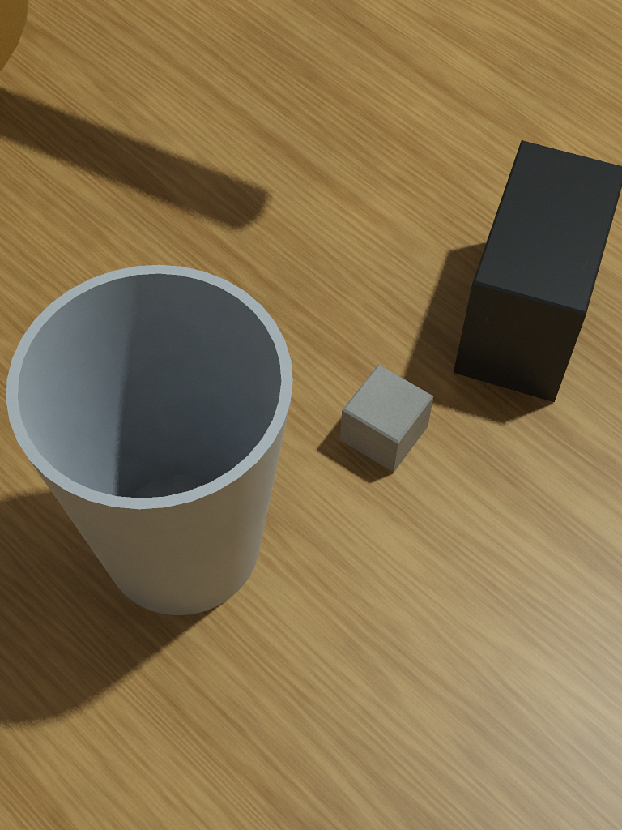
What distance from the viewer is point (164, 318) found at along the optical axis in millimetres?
351

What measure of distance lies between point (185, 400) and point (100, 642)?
0.083 m

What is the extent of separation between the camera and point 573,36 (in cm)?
52.9

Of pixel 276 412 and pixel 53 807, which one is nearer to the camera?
pixel 276 412

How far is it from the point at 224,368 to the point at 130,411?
39 millimetres

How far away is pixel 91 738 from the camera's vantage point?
0.375m

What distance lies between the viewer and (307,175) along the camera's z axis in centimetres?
48.9

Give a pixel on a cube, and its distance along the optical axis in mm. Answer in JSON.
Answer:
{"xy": [385, 417], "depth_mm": 407}

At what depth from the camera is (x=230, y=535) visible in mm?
341

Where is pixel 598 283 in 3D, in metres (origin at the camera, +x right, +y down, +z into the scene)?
(0.110, -0.050, 0.464)

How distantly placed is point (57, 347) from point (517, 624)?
173 mm

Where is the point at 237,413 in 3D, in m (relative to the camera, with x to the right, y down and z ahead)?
(-0.023, 0.000, 0.374)

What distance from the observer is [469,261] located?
1.536 feet

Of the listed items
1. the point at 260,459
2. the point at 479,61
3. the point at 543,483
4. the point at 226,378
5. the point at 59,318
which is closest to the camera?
the point at 260,459

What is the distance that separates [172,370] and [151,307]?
30mm

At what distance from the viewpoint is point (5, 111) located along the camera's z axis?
50.4cm

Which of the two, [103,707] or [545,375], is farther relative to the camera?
[545,375]

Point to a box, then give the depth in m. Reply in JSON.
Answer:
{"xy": [538, 270], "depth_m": 0.396}

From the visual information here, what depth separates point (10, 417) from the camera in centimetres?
31.2
